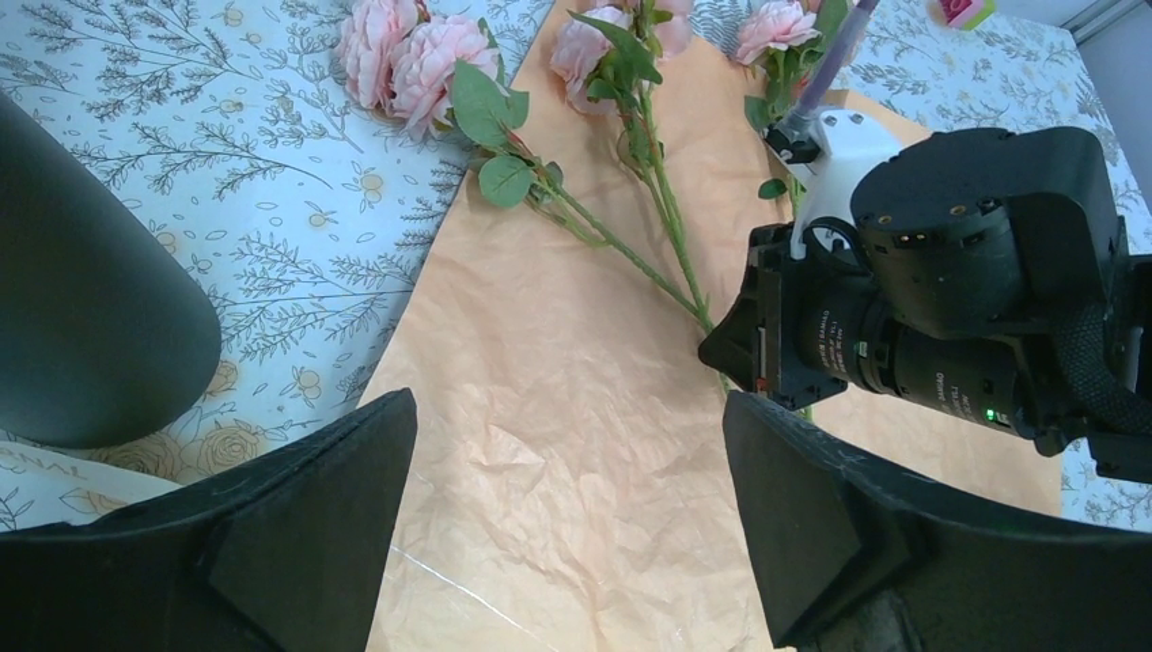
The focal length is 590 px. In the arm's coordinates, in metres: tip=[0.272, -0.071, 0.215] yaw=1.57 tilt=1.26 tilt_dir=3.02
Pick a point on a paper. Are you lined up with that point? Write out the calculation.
Paper: at (569, 549)
Going straight down, the gripper lands at: (459, 483)
Gap right in the image ≈ 0.066 m
Gap up in the image ≈ -0.033 m
Image right, in the arm's axes = (cos(yaw), sin(yaw)) = (cos(1.57), sin(1.57)) = (0.001, 1.000)
Image up, in the arm's axes = (-sin(yaw), cos(yaw)) = (-1.000, 0.001)
Move = gap right * image right + gap up * image up = 0.066 * (0.001, 1.000) + (-0.033) * (-1.000, 0.001) = (0.033, 0.066) m
New position = tip + move = (0.272, -0.071) + (0.033, 0.066) = (0.305, -0.005) m
Distance to move = sqrt(0.033^2 + 0.066^2) = 0.074 m
Lined up (within 0.02 m)? 0.074 >= 0.02, so no
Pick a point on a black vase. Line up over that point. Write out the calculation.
Black vase: at (109, 325)
Going straight down, the gripper lands at: (459, 483)
Gap right in the image ≈ -0.139 m
Gap up in the image ≈ 0.039 m
Image right, in the arm's axes = (cos(yaw), sin(yaw)) = (cos(1.57), sin(1.57)) = (0.001, 1.000)
Image up, in the arm's axes = (-sin(yaw), cos(yaw)) = (-1.000, 0.001)
Move = gap right * image right + gap up * image up = -0.139 * (0.001, 1.000) + 0.039 * (-1.000, 0.001) = (-0.039, -0.139) m
New position = tip + move = (0.272, -0.071) + (-0.039, -0.139) = (0.233, -0.210) m
Distance to move = sqrt((-0.039)^2 + (-0.139)^2) = 0.144 m
Lined up before the move (within 0.02 m)? 0.144 >= 0.02, so no
